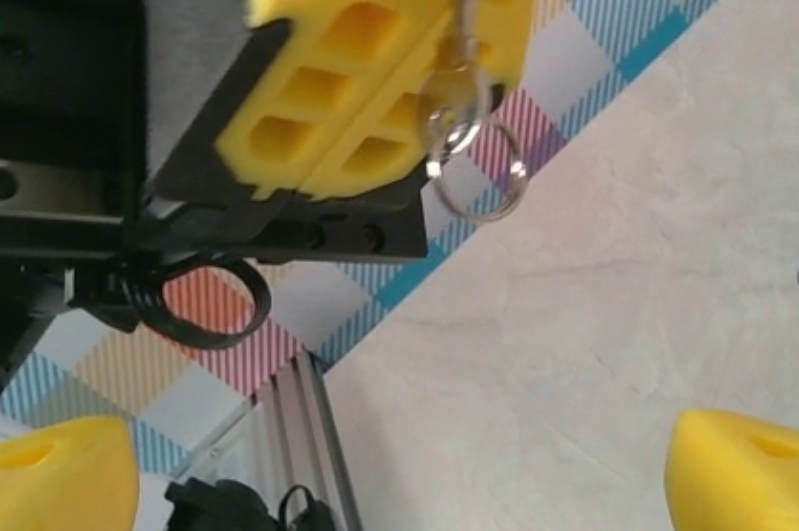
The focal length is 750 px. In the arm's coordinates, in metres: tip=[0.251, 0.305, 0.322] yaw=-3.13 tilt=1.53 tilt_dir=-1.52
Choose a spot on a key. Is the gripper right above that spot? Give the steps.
Key: pixel (457, 60)
Spot straight below the gripper: below the image
Gap right in the image ≈ 0.029 m
Gap up in the image ≈ 0.042 m
Image right, in the arm's axes = (cos(yaw), sin(yaw)) = (cos(-3.13), sin(-3.13)) = (-1.000, -0.012)
Image up, in the arm's axes = (-sin(yaw), cos(yaw)) = (0.012, -1.000)
Move = gap right · image right + gap up · image up = 0.029 · (-1.000, -0.012) + 0.042 · (0.012, -1.000) = (-0.028, -0.042) m
Target = tip + move = (0.251, 0.305) + (-0.028, -0.042) = (0.223, 0.263) m
Distance to move = √((-0.028)² + (-0.042)²) = 0.050 m
Lined up (within 0.02 m)? 0.050 ≥ 0.02, so no
